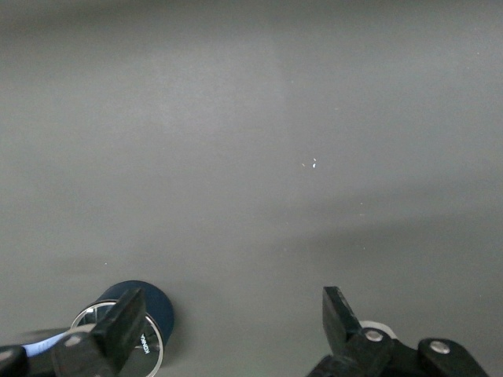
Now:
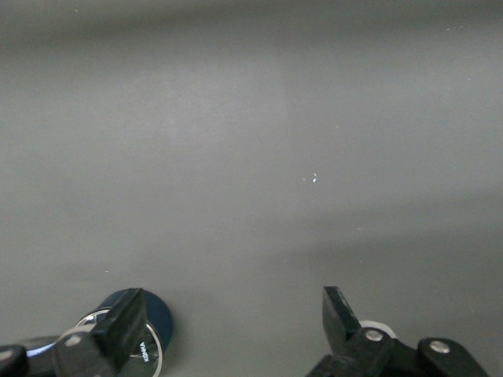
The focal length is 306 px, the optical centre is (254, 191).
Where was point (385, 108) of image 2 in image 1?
[387, 88]
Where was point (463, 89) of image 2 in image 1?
[471, 64]
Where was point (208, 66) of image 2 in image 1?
[200, 48]
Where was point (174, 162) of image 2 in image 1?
[168, 150]
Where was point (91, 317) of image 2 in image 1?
[91, 310]
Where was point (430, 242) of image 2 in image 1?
[435, 227]
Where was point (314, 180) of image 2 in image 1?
[314, 165]
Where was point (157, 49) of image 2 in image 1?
[146, 32]
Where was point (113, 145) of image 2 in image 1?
[105, 135]
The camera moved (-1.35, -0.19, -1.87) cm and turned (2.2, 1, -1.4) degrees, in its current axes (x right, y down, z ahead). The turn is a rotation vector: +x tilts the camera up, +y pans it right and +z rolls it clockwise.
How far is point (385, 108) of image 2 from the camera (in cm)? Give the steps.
Match in image 1: (387, 88)
Lens distortion: small
With the camera's turn undone = (387, 88) rotated by (-2.2, -1, 1.4) degrees = (381, 105)
Shift in x = 381 - 385 = -4 px, too small to triangulate
Depth ≈ 54.5 cm
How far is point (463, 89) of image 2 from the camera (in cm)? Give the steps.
Match in image 1: (471, 64)
Lens distortion: small
With the camera's turn undone = (471, 64) rotated by (-2.2, -1, 1.4) degrees = (463, 84)
Shift in y = 84 - 89 = -5 px, too small to triangulate
Depth ≈ 53.6 cm
